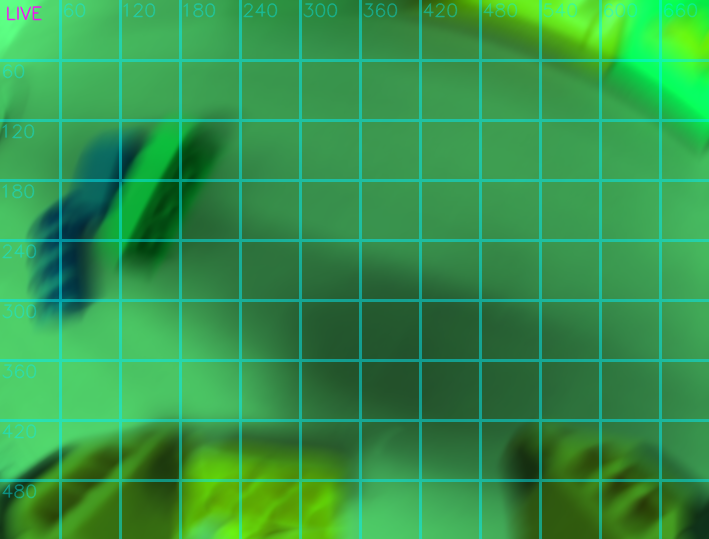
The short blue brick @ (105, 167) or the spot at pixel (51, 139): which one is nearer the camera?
The short blue brick @ (105, 167).
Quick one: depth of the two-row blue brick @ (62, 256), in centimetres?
Approximately 15.3cm.
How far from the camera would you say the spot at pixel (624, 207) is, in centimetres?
Approximately 13.8cm.
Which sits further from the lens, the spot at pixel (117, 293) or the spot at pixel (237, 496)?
The spot at pixel (117, 293).
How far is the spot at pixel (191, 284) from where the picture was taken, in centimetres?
Approximately 15.8cm.
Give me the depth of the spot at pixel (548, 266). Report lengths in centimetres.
Approximately 14.0cm.
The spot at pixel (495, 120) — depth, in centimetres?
Approximately 15.1cm.
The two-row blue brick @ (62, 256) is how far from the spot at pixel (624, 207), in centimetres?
Approximately 29.1cm.
